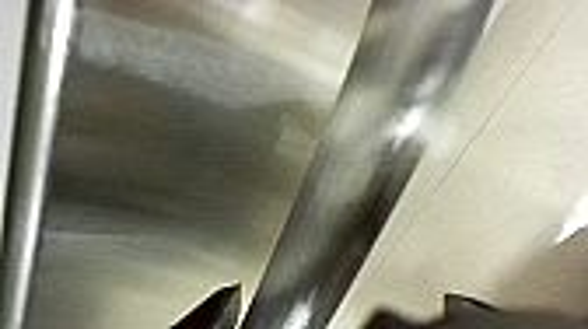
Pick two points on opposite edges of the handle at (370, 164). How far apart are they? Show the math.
Physical span ≈ 4.3 cm
Edges: (320, 144), (404, 178)
Span in the image = √((404 - 320)² + (178 - 144)²) = 91 px
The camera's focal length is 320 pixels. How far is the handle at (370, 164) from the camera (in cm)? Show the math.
Depth = focal length × physical span / span in the image = 320 × 4.3 / 91 = 15.1 cm
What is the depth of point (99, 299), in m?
0.232
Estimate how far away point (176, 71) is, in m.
0.159
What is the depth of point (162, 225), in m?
0.218
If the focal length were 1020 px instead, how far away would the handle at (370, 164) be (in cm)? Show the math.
Depth = focal length × physical span / span in the image = 1020 × 4.3 / 91 = 48.2 cm
